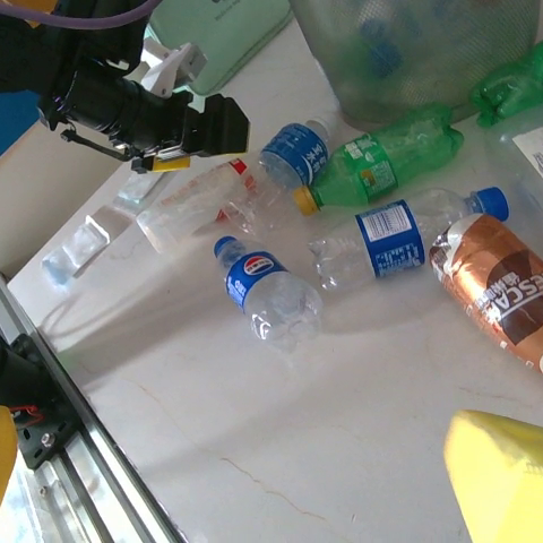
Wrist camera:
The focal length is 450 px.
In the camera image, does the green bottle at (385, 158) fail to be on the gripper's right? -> no
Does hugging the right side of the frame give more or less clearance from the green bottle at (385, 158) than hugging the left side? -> less
